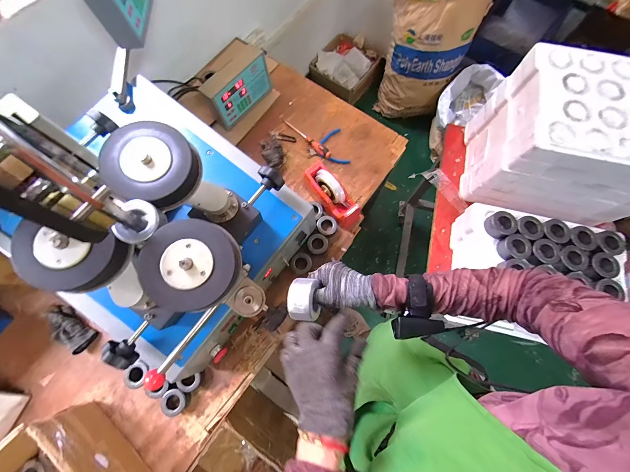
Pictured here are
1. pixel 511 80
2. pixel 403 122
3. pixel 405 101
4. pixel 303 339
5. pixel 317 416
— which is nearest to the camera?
pixel 317 416

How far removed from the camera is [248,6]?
4.503 feet

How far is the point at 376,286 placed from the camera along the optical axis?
1.292ft

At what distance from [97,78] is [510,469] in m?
1.14

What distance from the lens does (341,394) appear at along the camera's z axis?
30.4cm

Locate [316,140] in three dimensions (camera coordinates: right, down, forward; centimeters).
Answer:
(0.5, -33.2, 93.1)

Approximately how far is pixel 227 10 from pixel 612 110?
1567 mm

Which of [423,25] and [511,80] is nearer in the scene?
[511,80]

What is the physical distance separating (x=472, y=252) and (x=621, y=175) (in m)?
0.31

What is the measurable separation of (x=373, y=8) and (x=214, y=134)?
1315 millimetres

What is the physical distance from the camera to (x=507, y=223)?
0.66 metres

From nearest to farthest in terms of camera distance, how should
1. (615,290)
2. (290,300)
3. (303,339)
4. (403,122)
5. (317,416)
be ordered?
1. (317,416)
2. (303,339)
3. (290,300)
4. (615,290)
5. (403,122)

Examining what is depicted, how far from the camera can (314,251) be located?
0.79 metres

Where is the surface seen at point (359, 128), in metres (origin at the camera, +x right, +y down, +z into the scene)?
(0.150, -0.361, 0.903)

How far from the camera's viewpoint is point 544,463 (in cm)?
19.6

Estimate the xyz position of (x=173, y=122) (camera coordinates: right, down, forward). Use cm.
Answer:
(-35.2, -28.3, 67.0)

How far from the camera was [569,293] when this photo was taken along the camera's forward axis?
300 millimetres

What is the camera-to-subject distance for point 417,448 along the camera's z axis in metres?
0.30

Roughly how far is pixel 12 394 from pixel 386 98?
1.91m

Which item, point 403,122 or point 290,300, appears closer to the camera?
point 290,300

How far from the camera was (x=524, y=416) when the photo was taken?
0.24 metres

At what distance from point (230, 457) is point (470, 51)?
232.3 centimetres

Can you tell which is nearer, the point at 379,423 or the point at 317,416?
the point at 317,416
